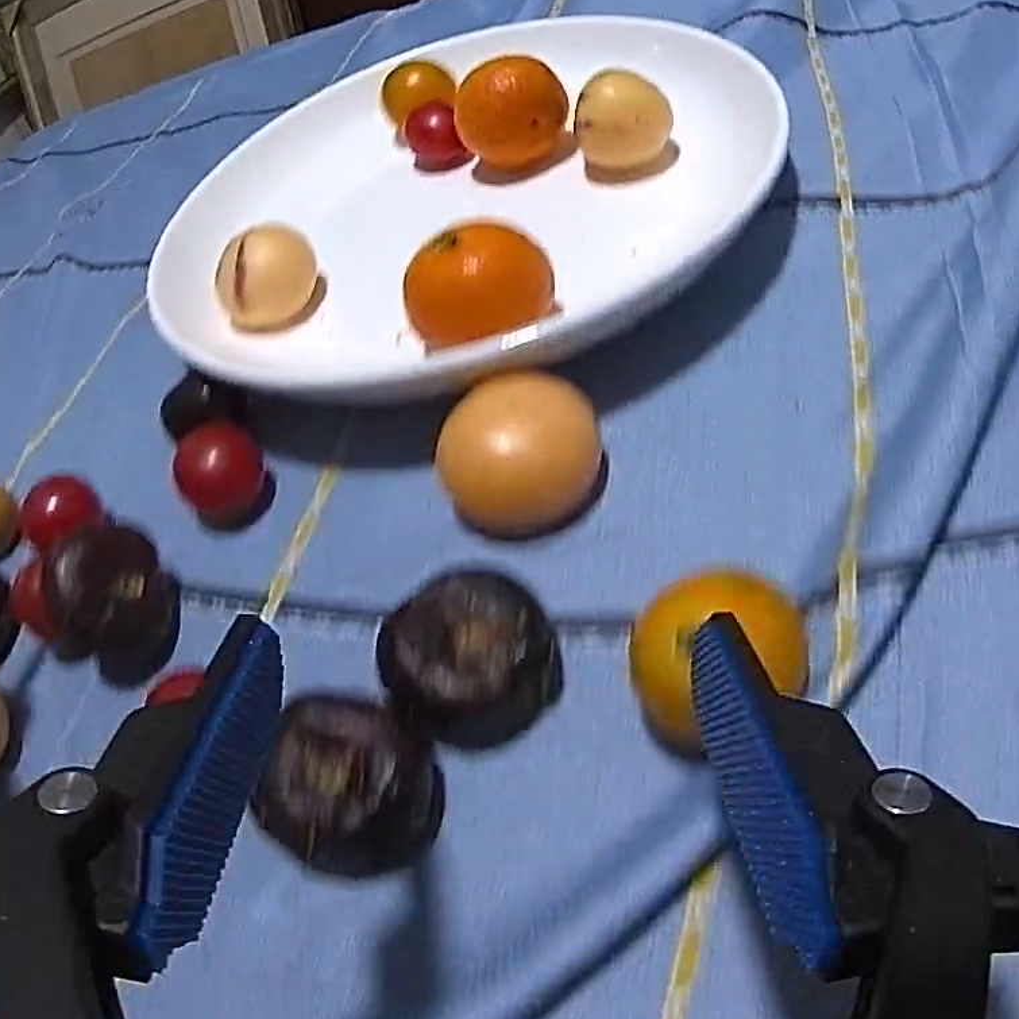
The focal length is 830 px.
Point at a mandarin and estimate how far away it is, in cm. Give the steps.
Pixel: (481, 282)
Opposite edges: (403, 297), (549, 262)
Apparent span = √((549 - 403)² + (297 - 262)²) = 150 px
True span ≈ 4.4 cm
Depth = focal length × true span / apparent span = 830 × 4.4 / 150 = 24.3 cm
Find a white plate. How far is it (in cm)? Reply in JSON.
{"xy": [331, 172], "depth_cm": 38.5}
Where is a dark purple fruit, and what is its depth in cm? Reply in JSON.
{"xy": [352, 794], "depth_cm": 16.0}
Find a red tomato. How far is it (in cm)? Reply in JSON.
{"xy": [68, 496], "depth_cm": 25.2}
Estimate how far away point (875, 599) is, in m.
0.162
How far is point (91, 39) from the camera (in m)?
1.321
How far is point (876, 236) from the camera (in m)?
0.259
